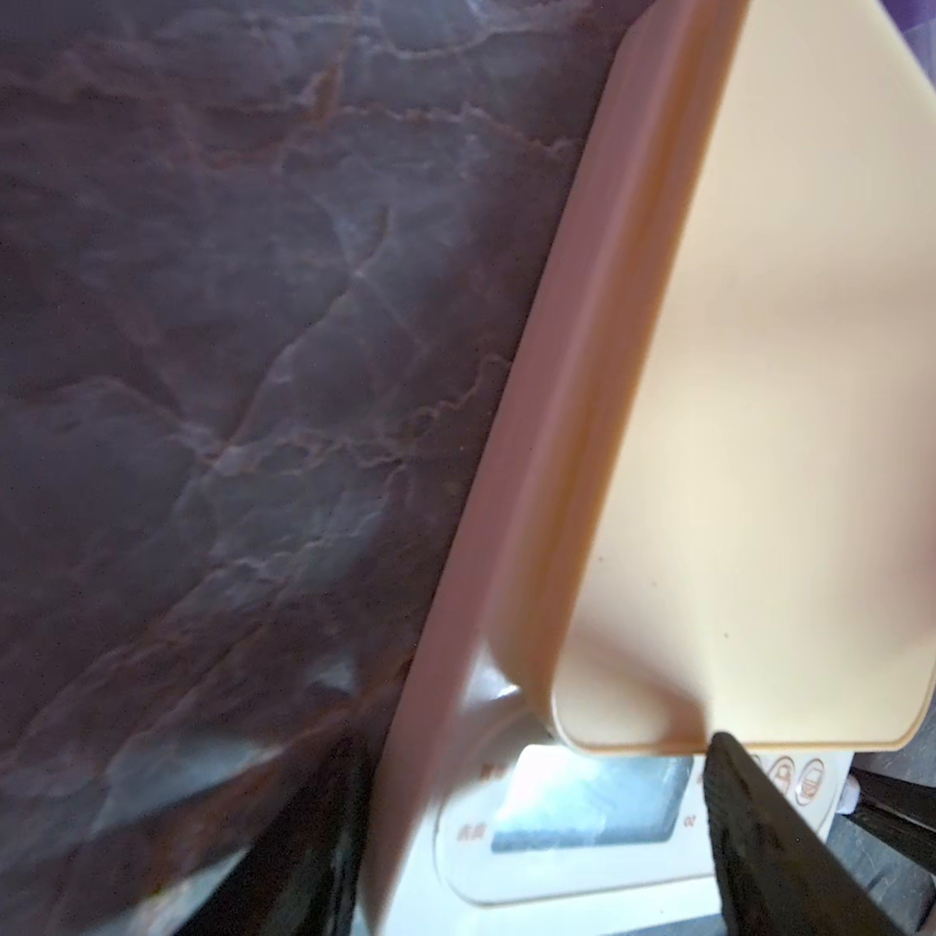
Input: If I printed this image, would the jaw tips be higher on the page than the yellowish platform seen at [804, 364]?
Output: No.
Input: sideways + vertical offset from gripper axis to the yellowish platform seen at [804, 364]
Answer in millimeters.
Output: Go 49 millimeters to the right and 60 millimeters up.
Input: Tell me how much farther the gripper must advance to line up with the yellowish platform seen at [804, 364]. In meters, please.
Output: 0.032 meters or so.
